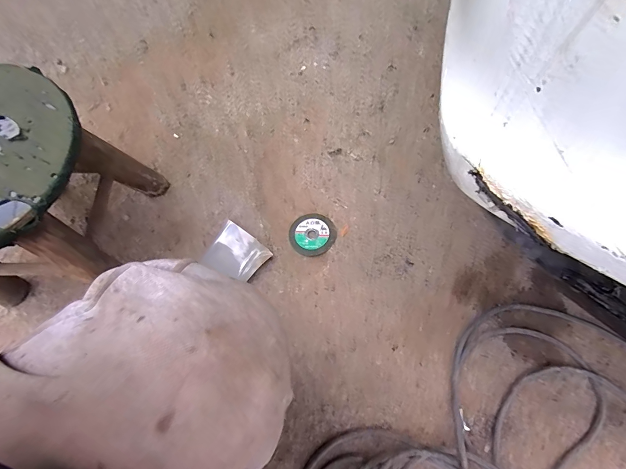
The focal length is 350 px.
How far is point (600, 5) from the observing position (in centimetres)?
15.4

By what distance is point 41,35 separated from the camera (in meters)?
0.86

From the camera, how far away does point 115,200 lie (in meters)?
0.68

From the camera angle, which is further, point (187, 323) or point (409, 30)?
point (409, 30)

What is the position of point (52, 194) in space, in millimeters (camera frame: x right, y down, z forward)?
(-279, -43, 375)

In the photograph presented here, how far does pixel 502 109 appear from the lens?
0.24 metres

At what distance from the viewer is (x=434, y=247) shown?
644mm

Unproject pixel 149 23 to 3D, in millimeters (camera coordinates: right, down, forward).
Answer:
(-400, -516, 858)

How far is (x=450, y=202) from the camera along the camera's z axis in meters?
0.68

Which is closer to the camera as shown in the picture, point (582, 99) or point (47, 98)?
point (582, 99)

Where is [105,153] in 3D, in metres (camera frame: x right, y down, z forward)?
(-0.299, -0.116, 0.504)

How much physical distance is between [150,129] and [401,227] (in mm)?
572

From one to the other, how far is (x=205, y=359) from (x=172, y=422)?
3.0 cm

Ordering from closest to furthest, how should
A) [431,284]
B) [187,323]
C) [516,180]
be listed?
1. [187,323]
2. [516,180]
3. [431,284]

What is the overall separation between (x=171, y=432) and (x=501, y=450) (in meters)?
0.54

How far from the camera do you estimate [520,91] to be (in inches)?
8.67

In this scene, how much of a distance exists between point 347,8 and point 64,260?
2.850 feet

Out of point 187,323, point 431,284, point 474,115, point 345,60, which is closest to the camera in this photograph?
point 187,323

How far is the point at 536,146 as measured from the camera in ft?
0.72

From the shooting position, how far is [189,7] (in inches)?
35.24

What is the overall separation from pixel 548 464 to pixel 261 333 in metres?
0.56

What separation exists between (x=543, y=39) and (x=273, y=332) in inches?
8.74

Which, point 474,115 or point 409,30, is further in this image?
point 409,30
